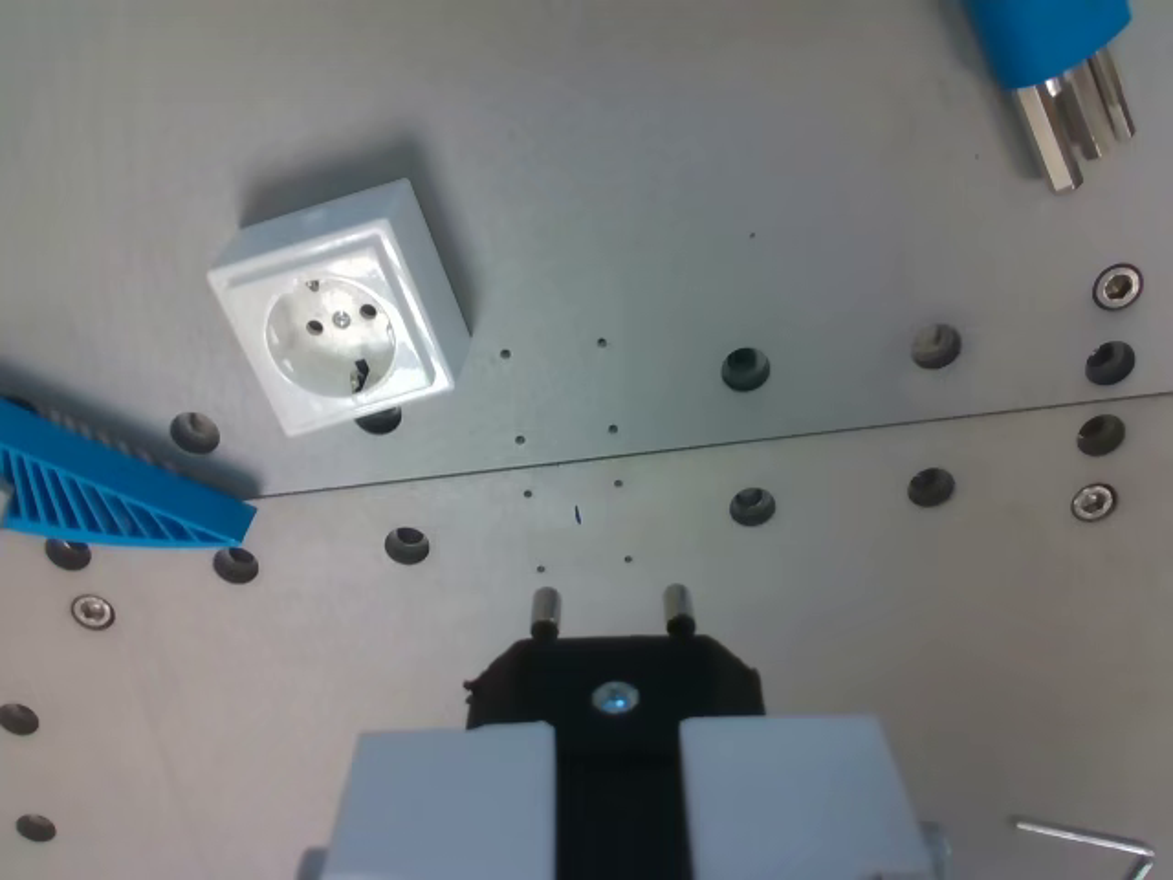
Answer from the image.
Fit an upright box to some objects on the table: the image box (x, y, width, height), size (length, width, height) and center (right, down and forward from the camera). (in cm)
white power socket: [209, 180, 260, 256]; [6.3, 6.3, 5.2]; [-8.0, -4.8, 37.7] cm

